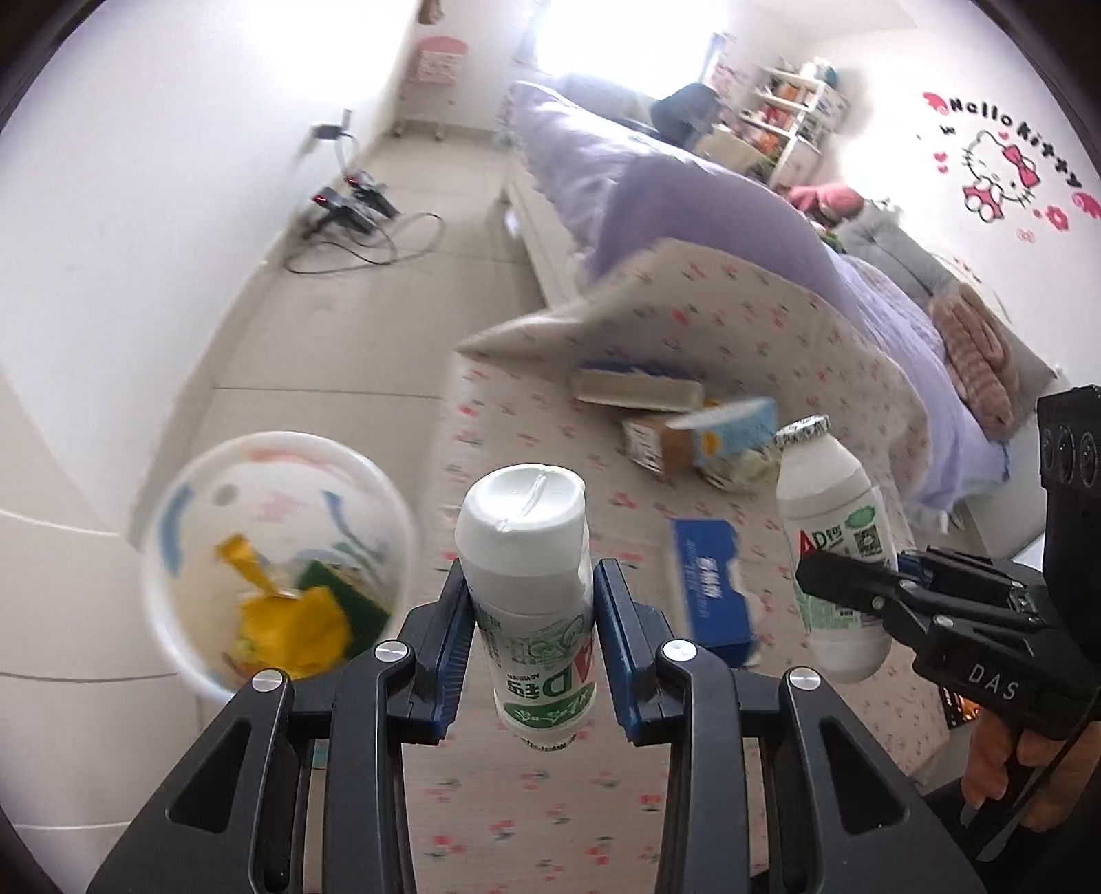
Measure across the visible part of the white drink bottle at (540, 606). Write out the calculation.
True size: about 2.8 cm
Edges: (476, 613), (591, 602)
Size in the image = sqrt((591 - 476)^2 + (613 - 602)^2) = 116 px
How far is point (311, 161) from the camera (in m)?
0.843
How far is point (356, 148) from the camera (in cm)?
129.8
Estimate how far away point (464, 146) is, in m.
2.083
